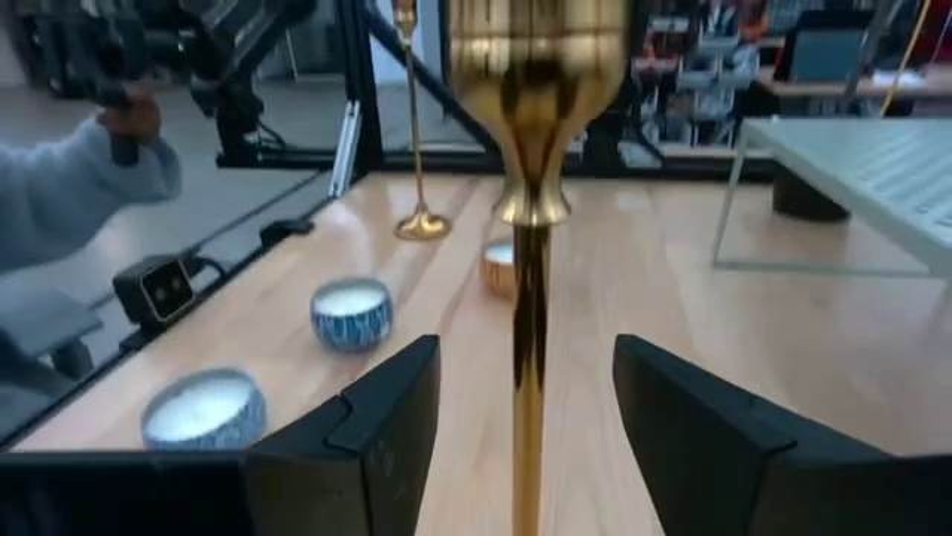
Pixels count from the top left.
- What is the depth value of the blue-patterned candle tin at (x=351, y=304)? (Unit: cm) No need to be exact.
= 37
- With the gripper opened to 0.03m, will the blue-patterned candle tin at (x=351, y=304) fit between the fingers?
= no
